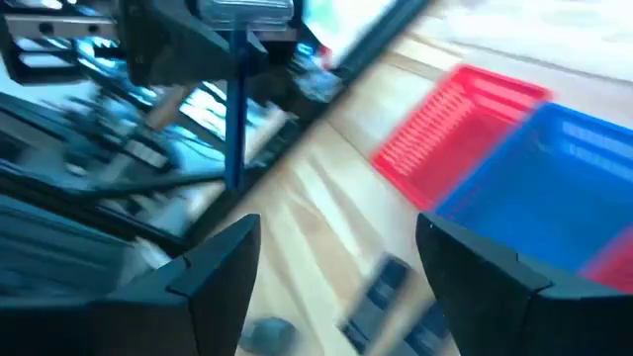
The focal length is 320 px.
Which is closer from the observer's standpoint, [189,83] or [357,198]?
[189,83]

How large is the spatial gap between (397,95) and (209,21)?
0.352m

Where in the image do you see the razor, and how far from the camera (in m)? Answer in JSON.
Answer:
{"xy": [234, 109], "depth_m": 0.164}

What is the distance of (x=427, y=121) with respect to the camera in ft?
1.230

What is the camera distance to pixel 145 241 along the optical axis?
1.899 ft

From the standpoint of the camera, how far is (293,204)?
0.519 metres

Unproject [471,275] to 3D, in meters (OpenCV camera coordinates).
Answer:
(0.038, 0.024, 0.077)

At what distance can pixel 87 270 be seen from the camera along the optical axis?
2711 millimetres

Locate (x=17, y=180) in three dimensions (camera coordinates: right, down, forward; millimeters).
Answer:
(-424, 5, 453)

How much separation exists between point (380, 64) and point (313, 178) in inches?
9.09

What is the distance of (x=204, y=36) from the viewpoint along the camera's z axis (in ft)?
0.501

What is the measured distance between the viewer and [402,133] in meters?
0.372

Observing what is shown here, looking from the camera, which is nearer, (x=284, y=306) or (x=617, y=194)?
(x=617, y=194)

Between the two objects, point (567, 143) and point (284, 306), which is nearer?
point (567, 143)

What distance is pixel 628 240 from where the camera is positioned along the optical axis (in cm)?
19.5

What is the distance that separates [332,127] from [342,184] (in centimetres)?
13.0

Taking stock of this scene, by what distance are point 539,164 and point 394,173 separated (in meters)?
0.142

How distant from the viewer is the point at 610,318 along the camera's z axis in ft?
0.148
